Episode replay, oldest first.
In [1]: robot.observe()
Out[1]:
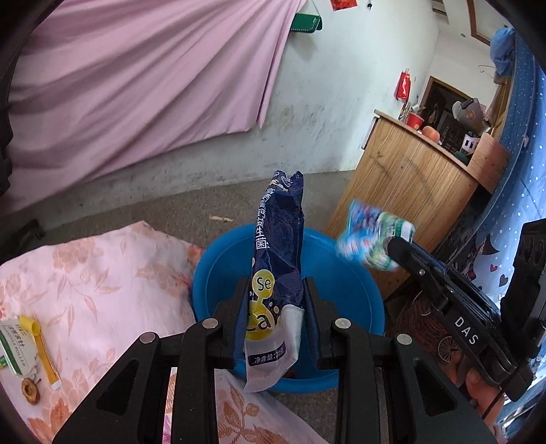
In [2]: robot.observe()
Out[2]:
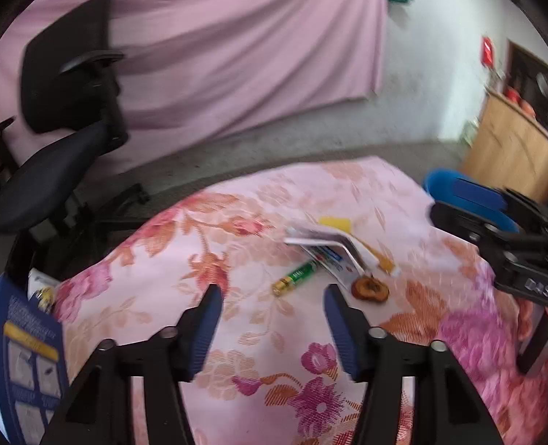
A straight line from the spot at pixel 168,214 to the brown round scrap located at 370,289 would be 0.174 m long.
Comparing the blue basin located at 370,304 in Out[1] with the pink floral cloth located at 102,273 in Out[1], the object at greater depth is the blue basin.
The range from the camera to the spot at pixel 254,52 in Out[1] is 0.725 m.
